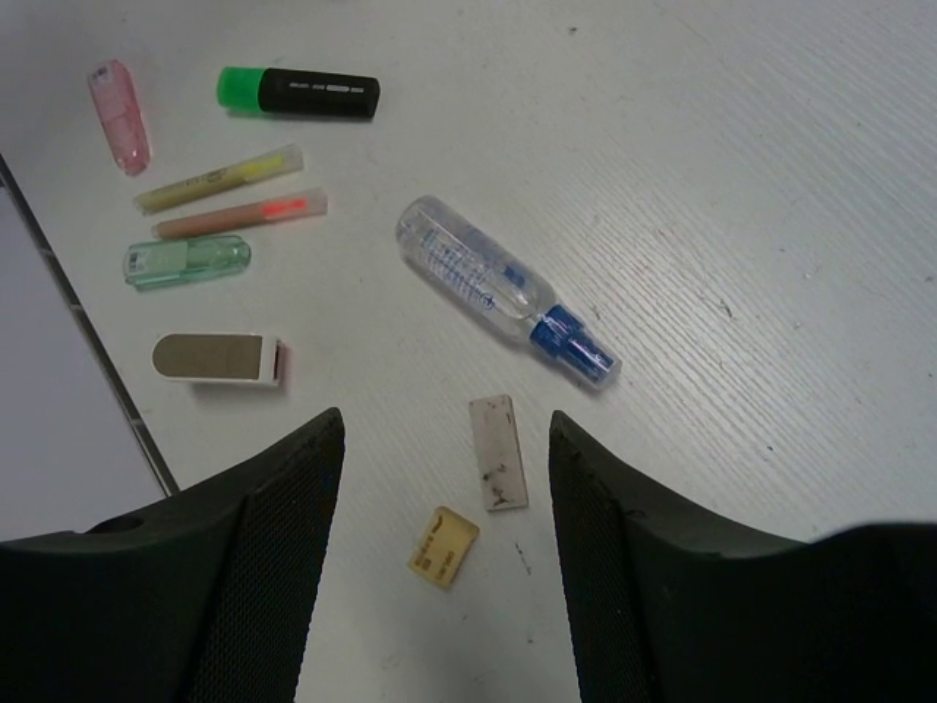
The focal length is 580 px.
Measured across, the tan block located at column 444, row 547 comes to 2.2 cm.
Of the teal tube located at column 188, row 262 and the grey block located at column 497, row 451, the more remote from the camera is the teal tube.
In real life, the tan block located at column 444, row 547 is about 3.4 cm long.
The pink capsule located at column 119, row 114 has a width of 2.7 cm.
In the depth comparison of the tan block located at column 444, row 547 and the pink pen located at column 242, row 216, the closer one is the tan block.
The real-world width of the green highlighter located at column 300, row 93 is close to 2.5 cm.
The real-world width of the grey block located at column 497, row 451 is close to 2.2 cm.
